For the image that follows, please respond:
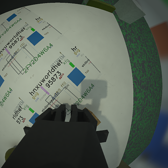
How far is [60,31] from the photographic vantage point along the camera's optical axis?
0.15 metres

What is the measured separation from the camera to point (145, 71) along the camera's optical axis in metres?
1.67

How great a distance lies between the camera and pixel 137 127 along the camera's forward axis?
1650mm

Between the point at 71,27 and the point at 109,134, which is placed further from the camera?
the point at 109,134

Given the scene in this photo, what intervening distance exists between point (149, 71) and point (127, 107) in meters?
2.47

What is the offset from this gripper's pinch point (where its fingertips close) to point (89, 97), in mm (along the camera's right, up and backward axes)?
(41, 19, -33)

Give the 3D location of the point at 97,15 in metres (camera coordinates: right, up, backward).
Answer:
(0.051, 0.215, -0.185)

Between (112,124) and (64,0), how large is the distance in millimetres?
730

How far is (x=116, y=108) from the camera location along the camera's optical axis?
0.21m

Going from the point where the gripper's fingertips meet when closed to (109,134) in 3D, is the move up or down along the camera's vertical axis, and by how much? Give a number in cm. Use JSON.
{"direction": "down", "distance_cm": 10.6}

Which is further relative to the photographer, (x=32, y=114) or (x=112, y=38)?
(x=112, y=38)

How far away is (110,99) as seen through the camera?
0.646ft

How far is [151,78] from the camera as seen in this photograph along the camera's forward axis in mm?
1856

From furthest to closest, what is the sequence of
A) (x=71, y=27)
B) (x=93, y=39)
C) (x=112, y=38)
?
(x=112, y=38), (x=93, y=39), (x=71, y=27)

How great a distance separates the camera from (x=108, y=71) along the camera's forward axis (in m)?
0.19

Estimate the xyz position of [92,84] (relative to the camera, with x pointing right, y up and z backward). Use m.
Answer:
(0.018, 0.000, -0.175)

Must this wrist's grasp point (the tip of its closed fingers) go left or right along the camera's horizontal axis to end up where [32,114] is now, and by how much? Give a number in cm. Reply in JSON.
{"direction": "left", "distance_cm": 7.3}

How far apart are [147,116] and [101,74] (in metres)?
2.86

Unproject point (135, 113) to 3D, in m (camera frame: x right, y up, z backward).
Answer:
(1.239, -0.685, -1.526)

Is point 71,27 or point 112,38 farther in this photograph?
point 112,38

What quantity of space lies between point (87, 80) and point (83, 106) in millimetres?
58

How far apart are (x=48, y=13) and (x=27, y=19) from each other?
0.06 meters

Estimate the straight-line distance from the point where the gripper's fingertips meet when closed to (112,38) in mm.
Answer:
226

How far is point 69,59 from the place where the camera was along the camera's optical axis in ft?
0.51

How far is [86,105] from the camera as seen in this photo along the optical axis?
6.75 inches

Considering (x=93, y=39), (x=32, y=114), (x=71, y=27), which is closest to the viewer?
(x=32, y=114)

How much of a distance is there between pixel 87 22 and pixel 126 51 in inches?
5.88
